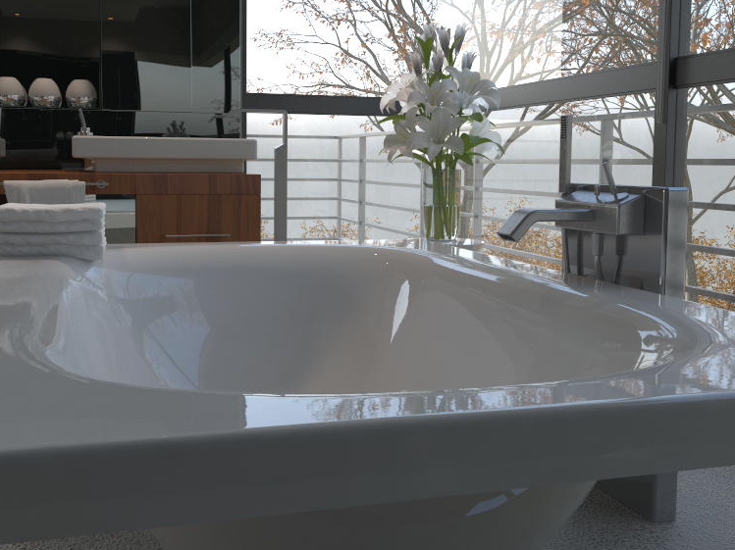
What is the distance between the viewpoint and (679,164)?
5.54 meters

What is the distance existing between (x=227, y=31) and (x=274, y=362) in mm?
1983

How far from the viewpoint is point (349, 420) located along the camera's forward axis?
874 mm

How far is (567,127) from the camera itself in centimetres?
210

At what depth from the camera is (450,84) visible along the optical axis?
9.72ft

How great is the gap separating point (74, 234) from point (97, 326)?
0.27 meters

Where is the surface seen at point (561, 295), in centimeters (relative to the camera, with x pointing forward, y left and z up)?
(182, -40, -4)

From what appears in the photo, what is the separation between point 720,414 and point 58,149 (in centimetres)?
336

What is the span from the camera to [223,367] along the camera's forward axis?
8.23ft

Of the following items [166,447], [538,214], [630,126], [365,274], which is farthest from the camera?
[630,126]

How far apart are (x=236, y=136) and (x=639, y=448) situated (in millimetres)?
3279

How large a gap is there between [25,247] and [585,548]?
5.08 ft

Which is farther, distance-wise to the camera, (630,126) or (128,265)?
(630,126)

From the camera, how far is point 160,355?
2409 millimetres

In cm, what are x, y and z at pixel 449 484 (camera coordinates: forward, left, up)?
(90, -8, -21)

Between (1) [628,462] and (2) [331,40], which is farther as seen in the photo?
(2) [331,40]

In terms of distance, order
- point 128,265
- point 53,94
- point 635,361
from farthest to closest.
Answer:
point 53,94
point 128,265
point 635,361

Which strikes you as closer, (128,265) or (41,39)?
(128,265)

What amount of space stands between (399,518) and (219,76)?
315 cm

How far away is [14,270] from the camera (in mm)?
1989

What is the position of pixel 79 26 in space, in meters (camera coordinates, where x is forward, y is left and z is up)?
(3.93, 1.33, 1.15)

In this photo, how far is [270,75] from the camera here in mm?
6439

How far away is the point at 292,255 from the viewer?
2656 mm
